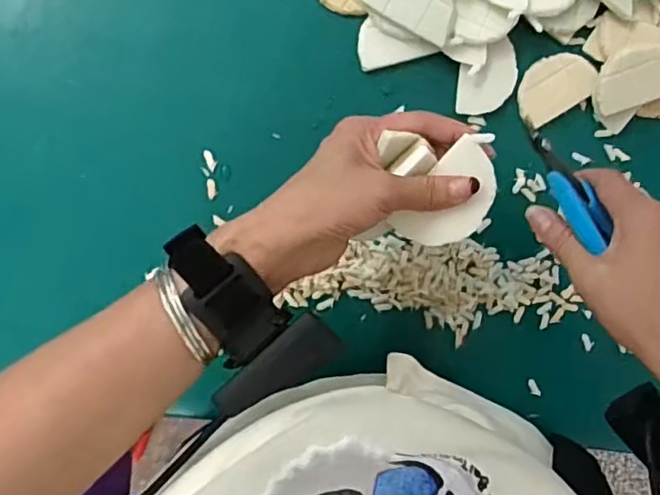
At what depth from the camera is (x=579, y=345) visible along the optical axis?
45.4cm

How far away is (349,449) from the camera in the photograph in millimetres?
262

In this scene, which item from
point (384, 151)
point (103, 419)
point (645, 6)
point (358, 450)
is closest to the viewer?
point (358, 450)

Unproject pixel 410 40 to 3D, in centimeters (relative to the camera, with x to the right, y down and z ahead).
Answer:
(6.1, -15.1, 43.5)

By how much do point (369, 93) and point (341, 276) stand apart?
0.139m

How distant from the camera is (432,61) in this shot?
442 mm

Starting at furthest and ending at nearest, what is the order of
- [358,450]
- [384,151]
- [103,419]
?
[384,151] → [103,419] → [358,450]

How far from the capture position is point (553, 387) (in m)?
0.455

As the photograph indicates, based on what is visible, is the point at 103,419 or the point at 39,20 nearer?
the point at 103,419

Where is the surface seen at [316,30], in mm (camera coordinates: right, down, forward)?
(-7, -159, 449)

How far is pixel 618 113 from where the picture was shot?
0.424 metres

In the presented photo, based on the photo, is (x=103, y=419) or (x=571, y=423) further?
(x=571, y=423)

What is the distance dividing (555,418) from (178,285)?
12.05 inches

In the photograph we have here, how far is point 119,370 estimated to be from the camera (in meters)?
0.308

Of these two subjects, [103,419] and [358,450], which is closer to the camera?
[358,450]

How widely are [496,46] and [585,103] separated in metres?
0.082

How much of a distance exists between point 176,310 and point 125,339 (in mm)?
26

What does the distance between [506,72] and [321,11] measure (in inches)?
5.64

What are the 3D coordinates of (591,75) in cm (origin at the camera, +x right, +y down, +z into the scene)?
(20.0, -13.2, 42.9)

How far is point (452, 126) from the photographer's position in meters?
0.349

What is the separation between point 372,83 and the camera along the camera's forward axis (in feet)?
1.477

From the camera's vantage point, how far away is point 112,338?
12.26 inches

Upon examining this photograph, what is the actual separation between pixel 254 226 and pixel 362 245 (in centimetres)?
14.6
